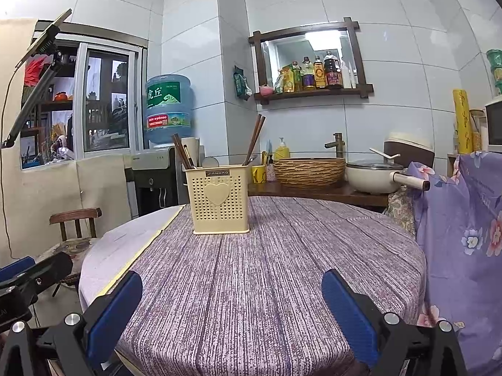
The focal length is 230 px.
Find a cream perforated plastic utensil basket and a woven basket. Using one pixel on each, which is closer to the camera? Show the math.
Cream perforated plastic utensil basket: at (217, 192), depth ≈ 49.4 cm
Woven basket: at (303, 172), depth ≈ 95.8 cm
Compare the depths: 49.4 < 95.8
Answer: cream perforated plastic utensil basket
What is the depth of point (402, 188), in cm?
72.3
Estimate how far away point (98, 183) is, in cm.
102.0
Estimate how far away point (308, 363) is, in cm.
16.1
